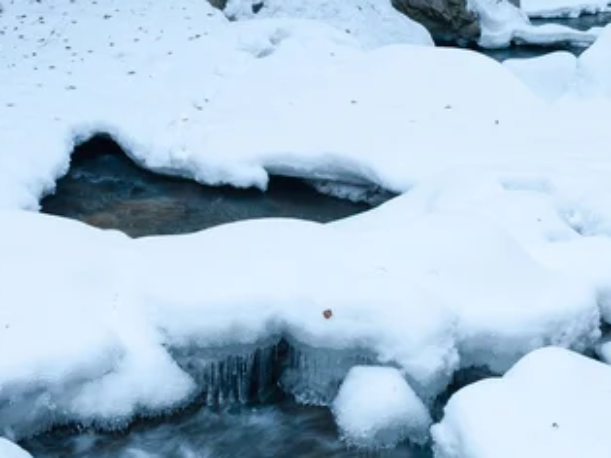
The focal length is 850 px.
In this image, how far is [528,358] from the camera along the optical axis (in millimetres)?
4732

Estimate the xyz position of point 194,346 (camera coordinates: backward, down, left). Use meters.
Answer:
(-5.15, 0.70, 0.65)

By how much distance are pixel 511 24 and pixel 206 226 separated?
36.7 feet

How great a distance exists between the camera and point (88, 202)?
7.61m

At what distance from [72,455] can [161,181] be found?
376 centimetres

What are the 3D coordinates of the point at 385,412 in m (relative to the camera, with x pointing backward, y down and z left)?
(-4.78, 1.04, -0.45)

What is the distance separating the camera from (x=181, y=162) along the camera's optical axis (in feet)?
26.4

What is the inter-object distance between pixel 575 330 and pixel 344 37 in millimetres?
6633

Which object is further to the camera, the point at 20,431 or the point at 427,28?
the point at 427,28

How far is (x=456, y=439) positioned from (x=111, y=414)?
1938 millimetres

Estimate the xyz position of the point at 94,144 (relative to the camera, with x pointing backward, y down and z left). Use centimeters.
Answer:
(-864, -82, 206)

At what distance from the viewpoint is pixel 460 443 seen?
4305mm

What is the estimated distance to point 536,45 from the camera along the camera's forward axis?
53.5 ft

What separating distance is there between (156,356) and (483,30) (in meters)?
13.0

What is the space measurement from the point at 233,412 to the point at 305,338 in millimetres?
638

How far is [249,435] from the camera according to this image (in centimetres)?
506

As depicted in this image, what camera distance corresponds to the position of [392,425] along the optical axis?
4802 mm

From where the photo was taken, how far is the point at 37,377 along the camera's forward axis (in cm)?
468

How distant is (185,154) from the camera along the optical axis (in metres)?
8.05
